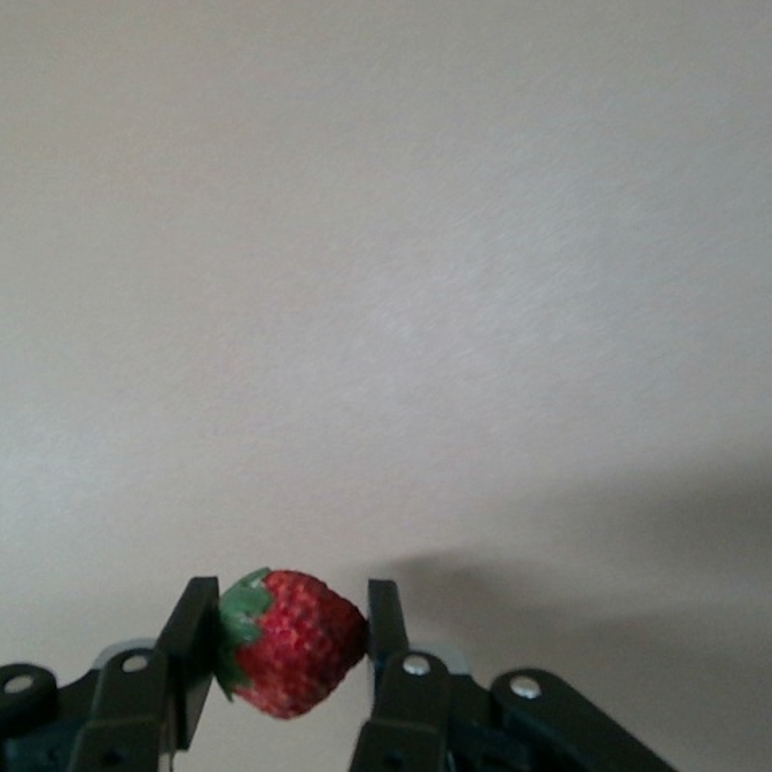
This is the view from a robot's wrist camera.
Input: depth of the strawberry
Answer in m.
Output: 0.137 metres
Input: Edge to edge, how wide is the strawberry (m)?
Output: 0.033 metres
